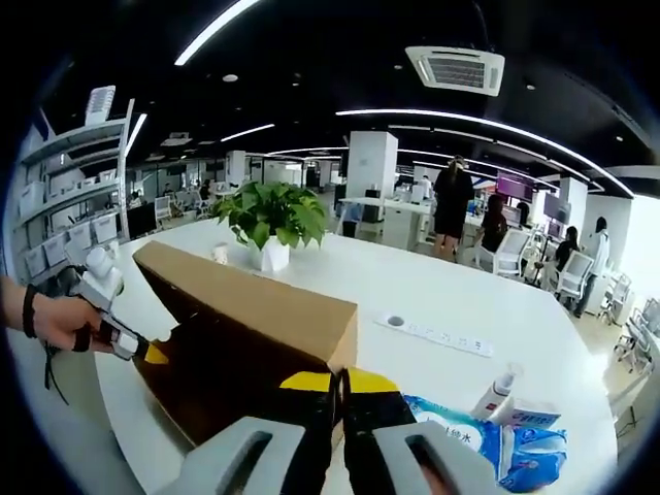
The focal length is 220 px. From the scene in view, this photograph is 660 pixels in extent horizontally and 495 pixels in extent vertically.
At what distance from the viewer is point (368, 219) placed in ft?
14.585

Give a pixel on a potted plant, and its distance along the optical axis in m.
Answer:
(271,217), 0.611 m

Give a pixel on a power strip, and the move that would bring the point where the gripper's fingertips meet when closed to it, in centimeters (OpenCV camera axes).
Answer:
[433,333], offset (20.9, 10.3, 32.7)

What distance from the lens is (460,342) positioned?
0.420 m

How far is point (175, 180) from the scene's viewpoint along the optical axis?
14.563 feet

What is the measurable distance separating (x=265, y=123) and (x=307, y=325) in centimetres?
564.2

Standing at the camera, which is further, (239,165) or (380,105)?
(239,165)

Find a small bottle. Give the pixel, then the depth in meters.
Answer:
[496, 392], 0.202 meters

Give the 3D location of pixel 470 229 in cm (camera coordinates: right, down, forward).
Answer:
(182.7, -49.5, 259.2)

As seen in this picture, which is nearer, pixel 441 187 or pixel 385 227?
pixel 441 187

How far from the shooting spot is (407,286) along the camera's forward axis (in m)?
0.679

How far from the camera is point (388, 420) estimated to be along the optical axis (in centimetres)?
5.9

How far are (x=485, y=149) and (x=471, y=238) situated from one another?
12.776 feet

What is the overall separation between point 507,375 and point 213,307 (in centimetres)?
33.3

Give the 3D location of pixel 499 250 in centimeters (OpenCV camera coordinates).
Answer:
(180.4, -17.0, 195.6)

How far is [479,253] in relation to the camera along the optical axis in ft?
7.651

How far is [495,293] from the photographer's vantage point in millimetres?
656

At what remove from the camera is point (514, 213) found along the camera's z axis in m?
2.435

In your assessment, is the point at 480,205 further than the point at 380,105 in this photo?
Yes

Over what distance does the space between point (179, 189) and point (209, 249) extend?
5.693 metres
